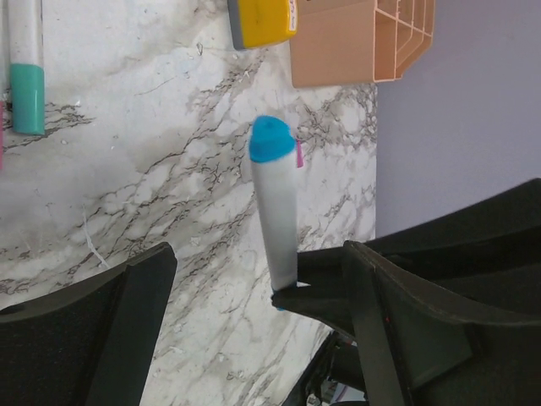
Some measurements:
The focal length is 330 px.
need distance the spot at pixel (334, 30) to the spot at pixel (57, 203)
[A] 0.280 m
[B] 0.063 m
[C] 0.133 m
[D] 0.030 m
[A] 0.280 m
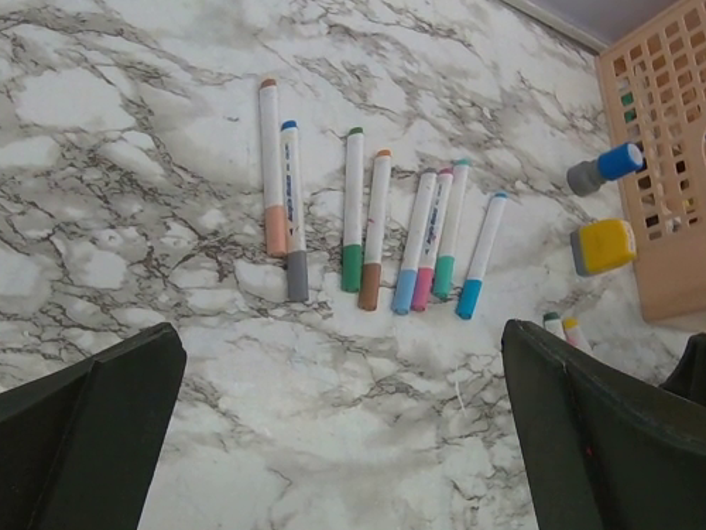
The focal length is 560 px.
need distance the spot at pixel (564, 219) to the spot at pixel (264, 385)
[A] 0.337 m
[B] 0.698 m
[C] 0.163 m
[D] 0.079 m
[A] 0.337 m
